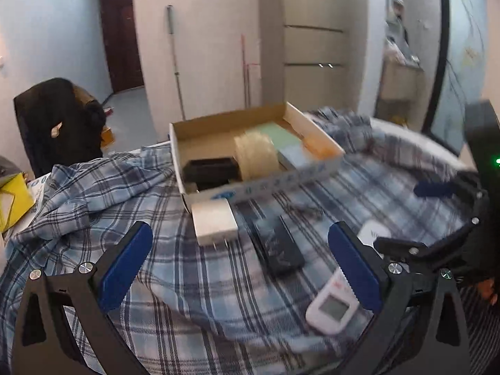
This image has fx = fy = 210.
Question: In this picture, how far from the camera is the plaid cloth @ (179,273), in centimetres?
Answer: roughly 18.9 centimetres

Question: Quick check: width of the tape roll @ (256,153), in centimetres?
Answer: roughly 5.1 centimetres

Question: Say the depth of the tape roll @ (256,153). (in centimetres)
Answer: roughly 25.1 centimetres

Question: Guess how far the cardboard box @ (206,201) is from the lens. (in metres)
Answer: roughly 0.246 metres

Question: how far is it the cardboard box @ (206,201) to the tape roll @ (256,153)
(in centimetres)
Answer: roughly 8.2 centimetres

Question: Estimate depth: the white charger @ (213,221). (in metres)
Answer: roughly 0.222 metres

